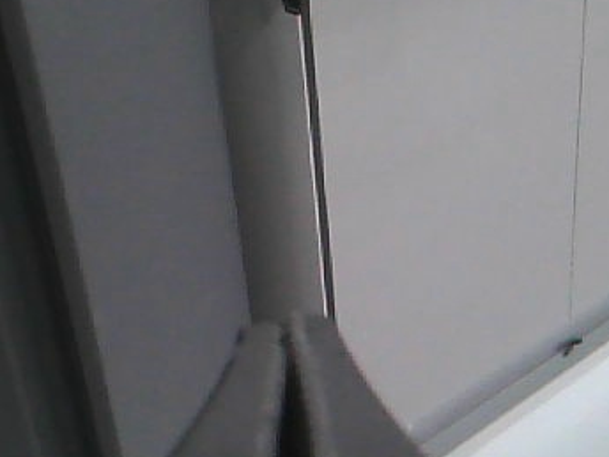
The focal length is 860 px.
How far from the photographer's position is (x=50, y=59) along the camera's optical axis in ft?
0.90

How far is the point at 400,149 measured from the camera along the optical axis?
1.05 metres

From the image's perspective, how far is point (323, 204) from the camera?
999mm

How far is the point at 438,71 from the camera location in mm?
1032

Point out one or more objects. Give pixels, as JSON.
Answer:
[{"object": "fridge door", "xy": [96, 87]}]

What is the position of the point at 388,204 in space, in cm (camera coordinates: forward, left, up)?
(107.0, -10.3, 3.0)

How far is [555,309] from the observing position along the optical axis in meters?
1.42

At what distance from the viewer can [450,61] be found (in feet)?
3.41

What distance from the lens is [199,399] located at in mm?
471

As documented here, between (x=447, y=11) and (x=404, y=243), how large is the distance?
29.9 cm

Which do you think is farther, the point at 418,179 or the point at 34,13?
the point at 418,179

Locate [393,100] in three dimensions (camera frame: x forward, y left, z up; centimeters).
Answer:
(100.7, -10.5, 15.0)

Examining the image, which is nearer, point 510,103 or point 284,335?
point 284,335

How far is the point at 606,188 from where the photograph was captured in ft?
4.57

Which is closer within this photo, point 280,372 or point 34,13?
point 280,372

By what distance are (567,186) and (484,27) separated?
364 mm

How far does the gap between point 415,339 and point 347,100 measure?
0.40m

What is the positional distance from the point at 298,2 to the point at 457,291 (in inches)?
20.50
